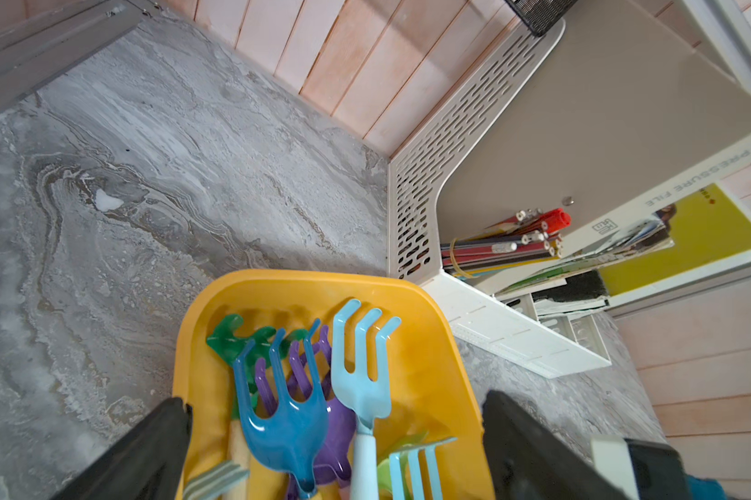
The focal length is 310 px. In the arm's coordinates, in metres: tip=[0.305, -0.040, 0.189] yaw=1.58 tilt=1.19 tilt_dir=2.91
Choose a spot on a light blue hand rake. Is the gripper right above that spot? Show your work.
Light blue hand rake: at (364, 394)
Spot straight below the gripper: (213, 447)
Error right in the picture ≈ 0.094 m
Error up in the picture ≈ 0.032 m
Picture right, in the arm's axes = (cos(yaw), sin(yaw)) = (cos(1.58), sin(1.58)) = (-0.009, 1.000)
Picture up, in the arm's axes = (-sin(yaw), cos(yaw)) = (-1.000, -0.009)
Move = error right × picture right + error up × picture up = 0.094 × (-0.009, 1.000) + 0.032 × (-1.000, -0.009) = (-0.033, 0.094) m
New position = tip + move = (0.305, -0.040) + (-0.033, 0.094) = (0.272, 0.054) m
Length of the move = √((-0.033)² + 0.094²) = 0.100 m
Lined up (within 0.02 m)? 0.100 ≥ 0.02, so no
